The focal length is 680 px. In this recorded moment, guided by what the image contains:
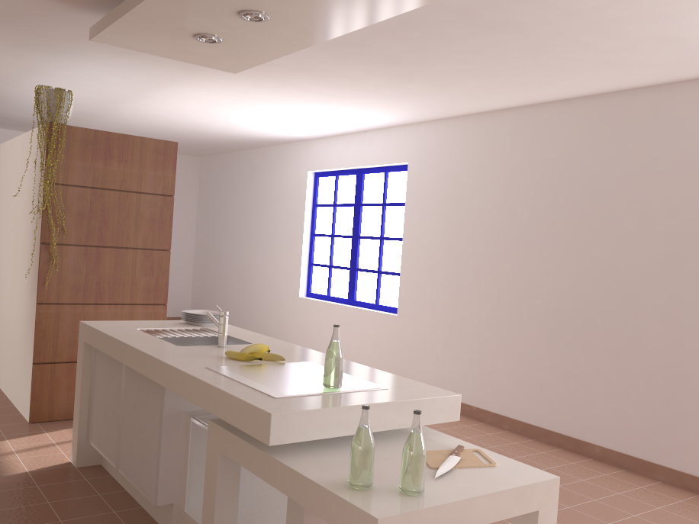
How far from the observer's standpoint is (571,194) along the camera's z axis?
4860 millimetres

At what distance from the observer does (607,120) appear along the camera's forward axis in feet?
15.3

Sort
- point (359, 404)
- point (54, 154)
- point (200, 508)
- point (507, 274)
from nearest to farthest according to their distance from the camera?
point (359, 404), point (200, 508), point (54, 154), point (507, 274)

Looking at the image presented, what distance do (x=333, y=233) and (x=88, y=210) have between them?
3224 mm

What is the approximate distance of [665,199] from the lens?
4.31 metres

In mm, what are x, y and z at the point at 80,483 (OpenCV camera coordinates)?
(-1390, 1147, 3486)

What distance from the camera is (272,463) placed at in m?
2.12

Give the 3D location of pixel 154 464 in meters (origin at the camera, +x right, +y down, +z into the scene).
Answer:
(-0.84, 0.87, 2.91)

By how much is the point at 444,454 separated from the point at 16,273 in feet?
13.1

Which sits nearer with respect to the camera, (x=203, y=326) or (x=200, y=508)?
(x=200, y=508)

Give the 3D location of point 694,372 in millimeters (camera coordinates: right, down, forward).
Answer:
(2083, 667, 4115)

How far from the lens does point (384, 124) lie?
641 cm

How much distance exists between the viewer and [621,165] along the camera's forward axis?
4559 mm

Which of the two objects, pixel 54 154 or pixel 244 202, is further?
pixel 244 202

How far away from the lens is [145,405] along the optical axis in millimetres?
3033

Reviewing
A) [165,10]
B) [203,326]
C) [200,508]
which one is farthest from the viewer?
[203,326]

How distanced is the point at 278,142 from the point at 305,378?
5.76 m

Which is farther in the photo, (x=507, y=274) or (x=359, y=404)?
(x=507, y=274)

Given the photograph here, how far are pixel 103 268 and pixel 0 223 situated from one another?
1.63 m

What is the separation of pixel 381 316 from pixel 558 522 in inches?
128

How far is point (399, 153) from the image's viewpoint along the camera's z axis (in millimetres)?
6401

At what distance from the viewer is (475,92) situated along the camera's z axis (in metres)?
4.90

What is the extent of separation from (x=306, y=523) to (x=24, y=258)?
3.56m
